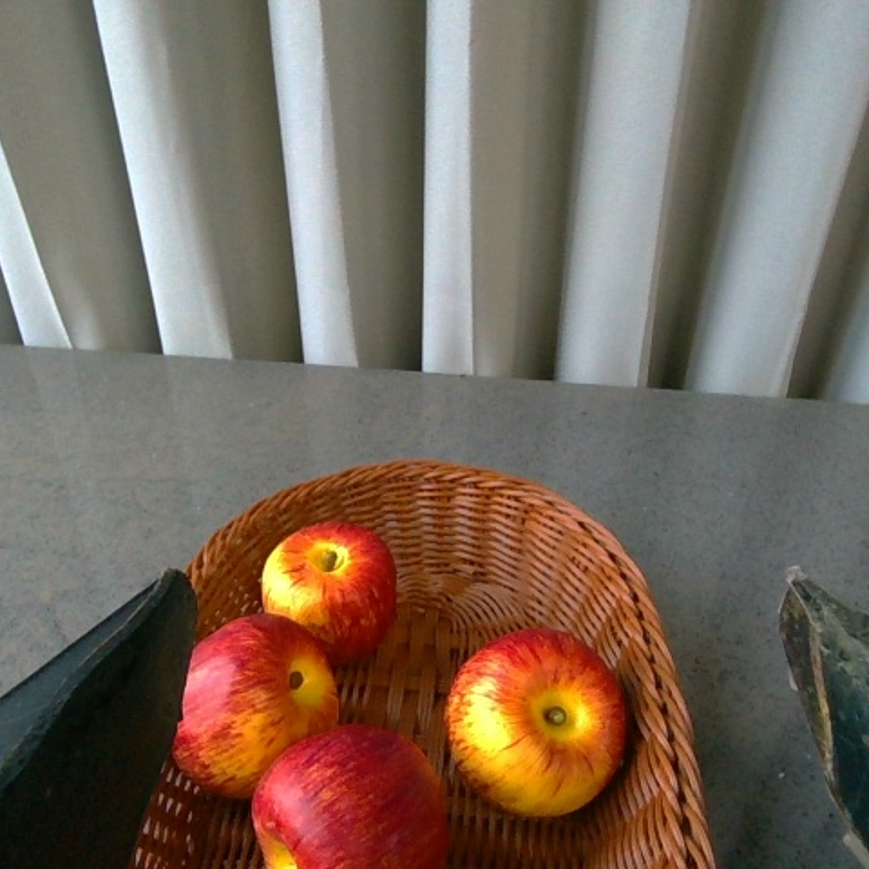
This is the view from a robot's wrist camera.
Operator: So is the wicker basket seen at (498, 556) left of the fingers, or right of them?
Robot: Right, no doubt.
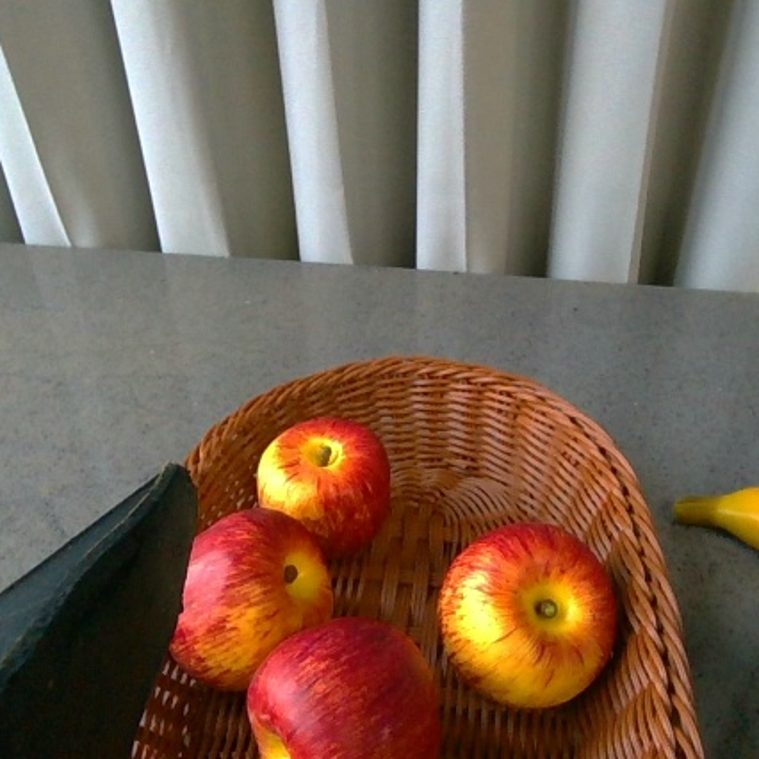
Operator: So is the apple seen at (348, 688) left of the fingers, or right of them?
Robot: Left, no doubt.
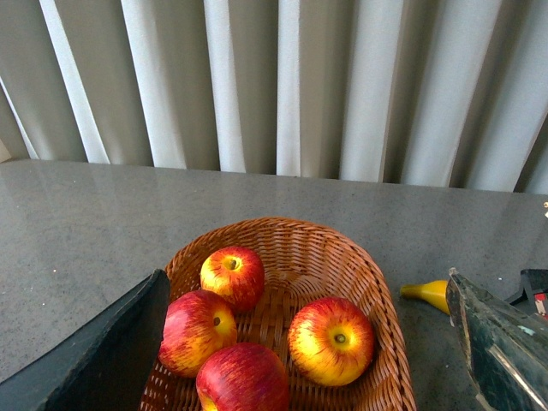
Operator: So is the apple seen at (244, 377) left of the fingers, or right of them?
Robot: Left, no doubt.
